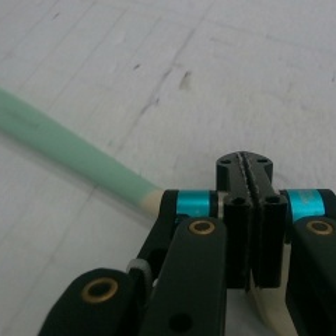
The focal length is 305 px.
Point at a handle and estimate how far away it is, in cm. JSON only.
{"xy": [47, 137], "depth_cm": 12.6}
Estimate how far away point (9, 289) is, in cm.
10.1
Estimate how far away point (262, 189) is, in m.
0.08
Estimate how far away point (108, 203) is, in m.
0.11
